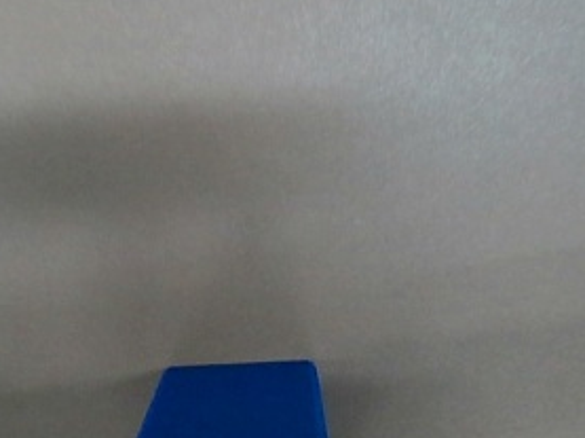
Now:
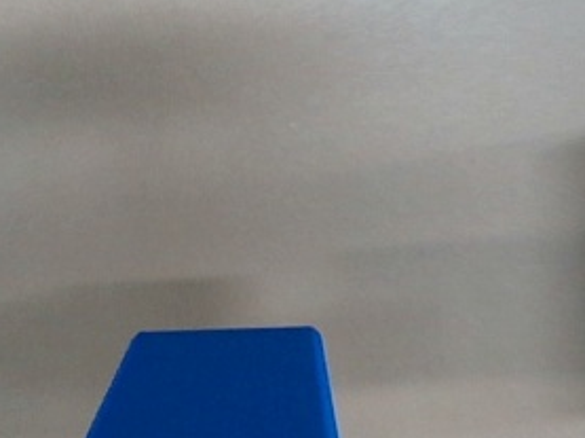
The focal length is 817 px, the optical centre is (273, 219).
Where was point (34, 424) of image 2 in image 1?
out of view
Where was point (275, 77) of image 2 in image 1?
[339, 170]
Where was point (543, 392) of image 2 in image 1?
out of view
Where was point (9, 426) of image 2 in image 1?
out of view
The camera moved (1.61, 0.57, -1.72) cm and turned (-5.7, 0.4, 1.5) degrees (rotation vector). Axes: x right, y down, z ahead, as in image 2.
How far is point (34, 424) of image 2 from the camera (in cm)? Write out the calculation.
Same point in image 1: out of view, so can't triangulate
Estimated depth ≈ 27.5 cm
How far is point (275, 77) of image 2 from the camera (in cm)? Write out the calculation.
Same point in image 1: (339, 170)
Lens distortion: small
Without the rotation = (339, 170) rotated by (5.7, -0.4, -1.5) degrees = (332, 86)
Disparity in x = 332 − 275 = 57 px
Pixels from centre = 332 − 273 = 59 px
Depth = (focal length × move right − pixels from centre × move ahead) ÷ disparity = (817 × 1.61 − 59 × (-1.72)) ÷ 57 = (1315.37 − (-101.48)) ÷ 57 = 1416.85 ÷ 57 = 24.9 cm
